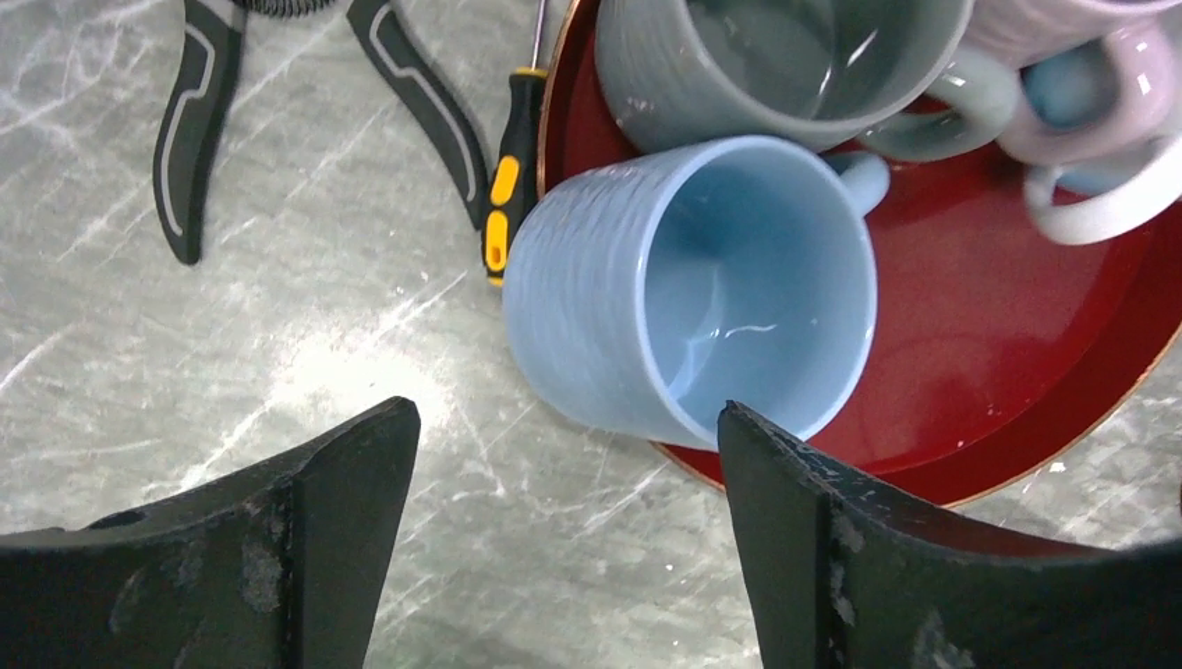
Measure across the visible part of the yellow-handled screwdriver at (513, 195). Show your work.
Actual span ≈ 10.2 cm
Endpoints: (497, 285), (542, 35)
Apparent span = √((542 − 497)² + (285 − 35)²) = 254 px
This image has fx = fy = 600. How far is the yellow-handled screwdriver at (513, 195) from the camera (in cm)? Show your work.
Distance = focal length × actual span ÷ apparent span = 600 × 10.2 ÷ 254 = 24.1 cm
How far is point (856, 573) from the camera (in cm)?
7.2
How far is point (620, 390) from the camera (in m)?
0.17
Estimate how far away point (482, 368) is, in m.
0.27
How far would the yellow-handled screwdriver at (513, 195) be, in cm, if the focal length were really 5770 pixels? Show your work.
Distance = focal length × actual span ÷ apparent span = 5770 × 10.2 ÷ 254 = 231.7 cm
